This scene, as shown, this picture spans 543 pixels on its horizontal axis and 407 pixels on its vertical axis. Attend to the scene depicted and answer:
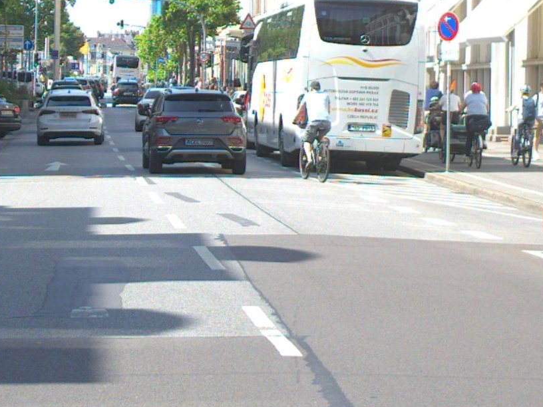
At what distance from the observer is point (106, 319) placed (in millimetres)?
15576

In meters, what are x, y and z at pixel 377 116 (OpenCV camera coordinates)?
(2.07, -1.69, 44.69)

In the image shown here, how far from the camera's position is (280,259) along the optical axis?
68.6 ft

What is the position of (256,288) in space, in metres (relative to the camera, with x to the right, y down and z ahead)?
(-0.12, 0.66, 17.92)

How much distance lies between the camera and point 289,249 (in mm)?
22607

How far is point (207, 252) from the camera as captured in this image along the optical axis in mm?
21785

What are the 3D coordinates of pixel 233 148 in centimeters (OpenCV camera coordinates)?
(-68, -98, 4095)

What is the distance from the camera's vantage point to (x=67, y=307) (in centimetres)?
1635

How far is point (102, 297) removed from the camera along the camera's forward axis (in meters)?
17.1

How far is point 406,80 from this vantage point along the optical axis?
44.8 m

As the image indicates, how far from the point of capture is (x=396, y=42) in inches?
1761

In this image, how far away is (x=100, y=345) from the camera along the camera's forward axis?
45.9 feet
